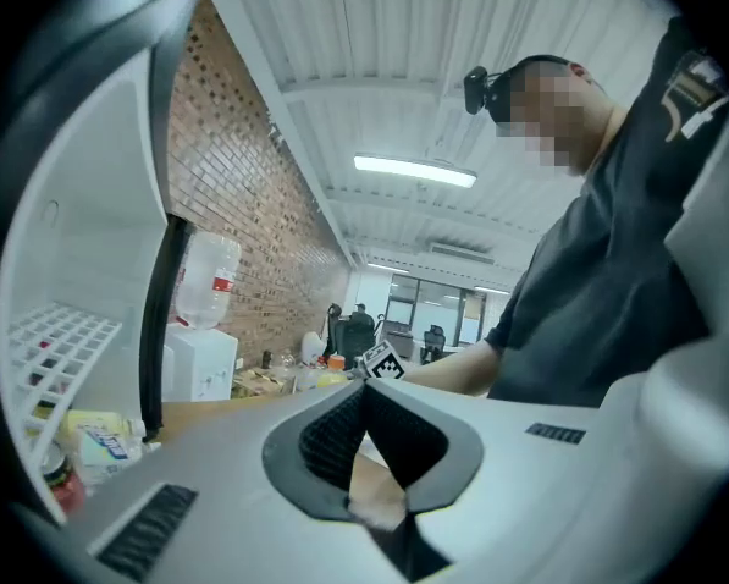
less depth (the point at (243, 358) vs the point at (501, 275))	The point at (243, 358)
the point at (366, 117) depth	4.6 feet
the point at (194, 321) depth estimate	2.2 feet
